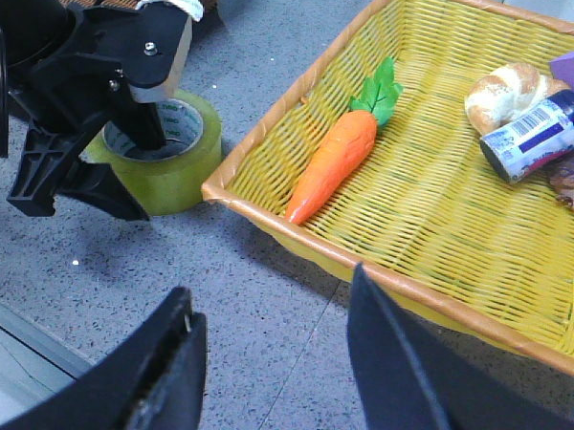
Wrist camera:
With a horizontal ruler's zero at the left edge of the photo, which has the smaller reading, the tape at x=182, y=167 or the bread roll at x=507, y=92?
the tape
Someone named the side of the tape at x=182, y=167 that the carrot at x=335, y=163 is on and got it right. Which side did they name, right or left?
right
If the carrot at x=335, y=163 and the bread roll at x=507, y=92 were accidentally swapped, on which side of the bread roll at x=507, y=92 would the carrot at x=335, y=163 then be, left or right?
right
